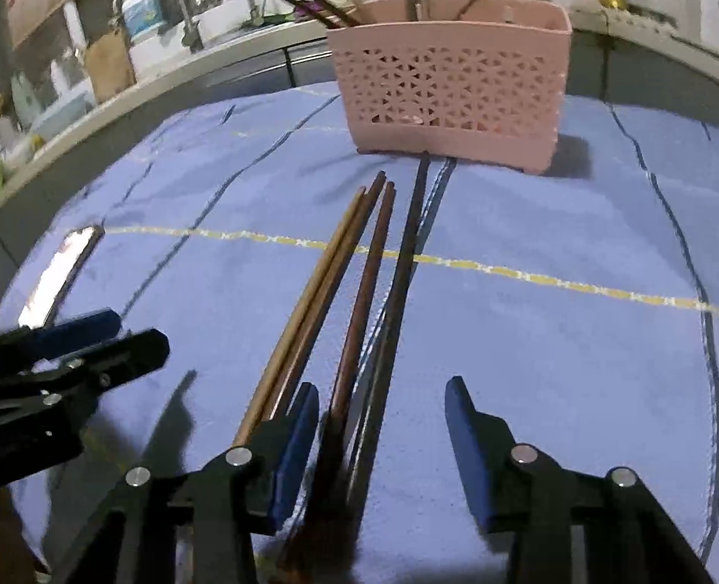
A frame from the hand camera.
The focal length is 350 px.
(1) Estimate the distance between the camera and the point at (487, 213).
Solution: ~18.8 centimeters.
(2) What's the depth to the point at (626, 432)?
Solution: ~9.6 centimeters.
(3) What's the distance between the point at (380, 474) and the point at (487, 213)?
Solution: ~15.0 centimeters.
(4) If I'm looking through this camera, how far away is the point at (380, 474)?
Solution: ~11.3 centimeters.
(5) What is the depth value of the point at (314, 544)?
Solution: ~9.9 centimeters.
